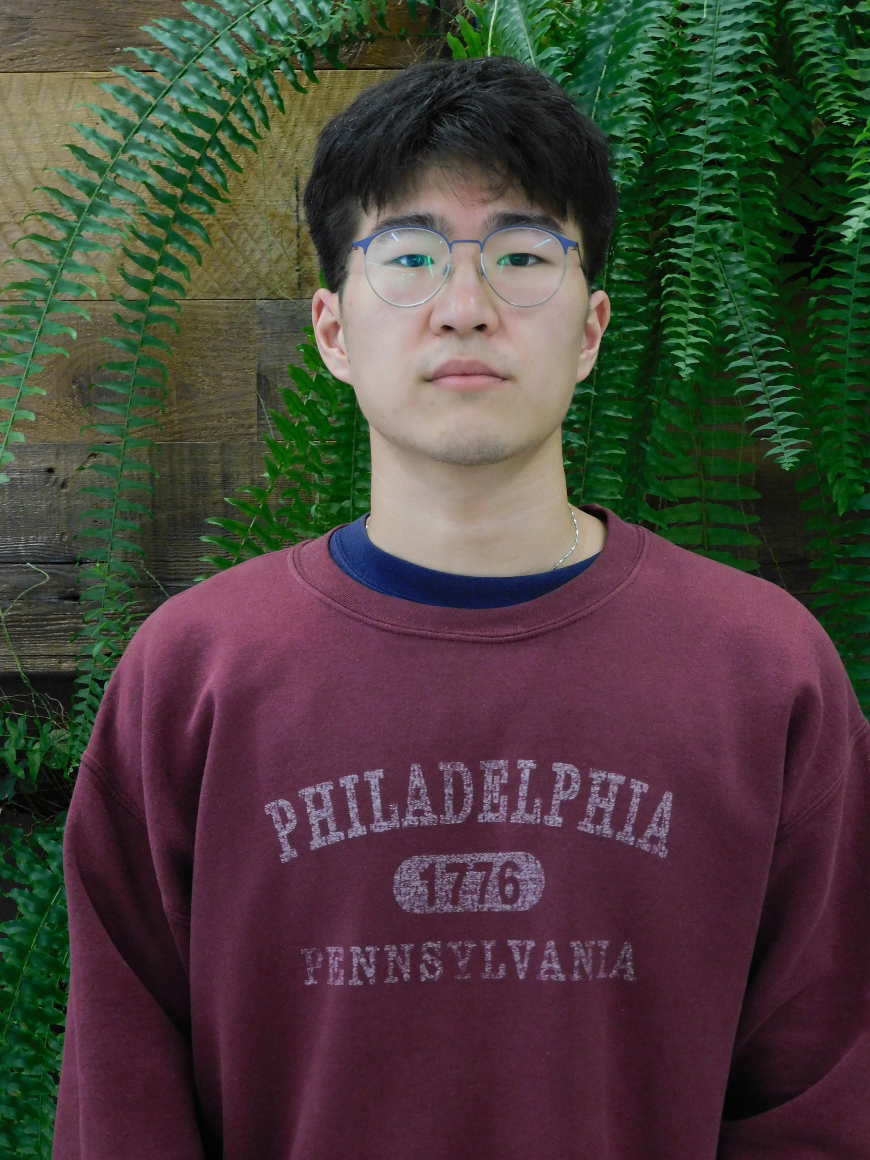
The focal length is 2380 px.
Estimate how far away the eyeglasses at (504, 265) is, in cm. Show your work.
Endpoints: (352, 246), (578, 246)
True size: about 14.2 cm
Size in pixels = 578 - 352 = 226 px
Depth = focal length * true size / size in pixels = 2380 * 14.2 / 226 = 149.5 cm
